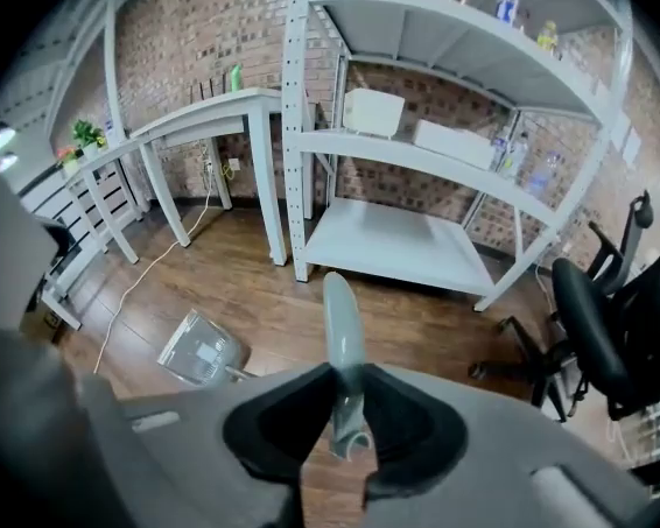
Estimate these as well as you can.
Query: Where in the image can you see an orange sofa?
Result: Not visible
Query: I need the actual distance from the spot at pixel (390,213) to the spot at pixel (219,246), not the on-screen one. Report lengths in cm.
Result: 108.0
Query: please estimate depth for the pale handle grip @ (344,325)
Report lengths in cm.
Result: 10.8
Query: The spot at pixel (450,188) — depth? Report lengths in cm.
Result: 92.4
